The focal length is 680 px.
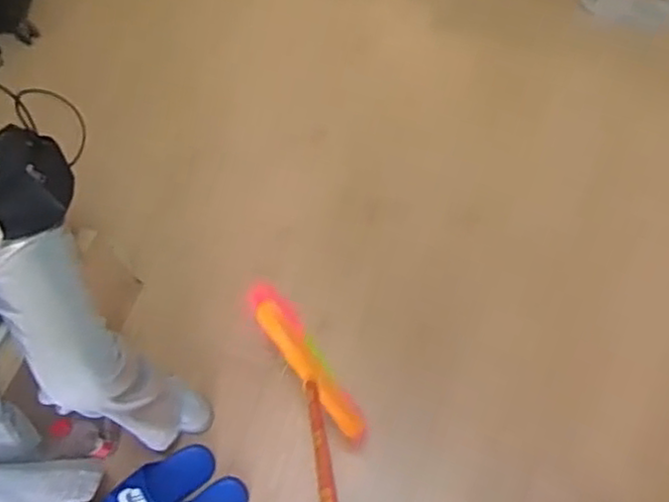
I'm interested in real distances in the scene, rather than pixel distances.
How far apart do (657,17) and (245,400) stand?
70.39 inches

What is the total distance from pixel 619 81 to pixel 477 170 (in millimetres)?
578

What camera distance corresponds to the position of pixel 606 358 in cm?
178.7

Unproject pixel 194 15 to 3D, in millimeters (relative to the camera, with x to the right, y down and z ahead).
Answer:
(-486, -814, 2385)

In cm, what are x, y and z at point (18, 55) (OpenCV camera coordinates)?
(-98.0, -60.3, 212.3)

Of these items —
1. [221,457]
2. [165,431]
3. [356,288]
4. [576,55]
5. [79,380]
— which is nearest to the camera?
[79,380]

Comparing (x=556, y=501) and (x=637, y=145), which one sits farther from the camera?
(x=637, y=145)

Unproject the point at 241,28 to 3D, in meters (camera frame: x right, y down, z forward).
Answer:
(-0.324, -0.777, 2.409)

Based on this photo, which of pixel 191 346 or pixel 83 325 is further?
pixel 191 346

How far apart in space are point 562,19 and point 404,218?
93.4 cm

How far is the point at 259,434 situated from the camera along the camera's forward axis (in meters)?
1.597

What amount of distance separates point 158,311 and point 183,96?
24.25 inches

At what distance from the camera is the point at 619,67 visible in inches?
91.40

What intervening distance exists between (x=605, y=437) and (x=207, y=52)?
1.689 meters

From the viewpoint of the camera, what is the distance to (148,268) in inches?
71.39

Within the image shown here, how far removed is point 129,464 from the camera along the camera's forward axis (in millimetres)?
1626

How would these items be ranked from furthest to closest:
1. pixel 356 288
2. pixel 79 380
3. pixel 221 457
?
pixel 356 288, pixel 221 457, pixel 79 380

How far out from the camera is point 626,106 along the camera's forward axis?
2346 millimetres

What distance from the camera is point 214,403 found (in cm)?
167.3

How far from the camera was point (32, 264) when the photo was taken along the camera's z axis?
3.995 feet

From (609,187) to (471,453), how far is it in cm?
124.4

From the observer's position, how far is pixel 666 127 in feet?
7.629

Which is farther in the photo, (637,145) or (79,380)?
(637,145)
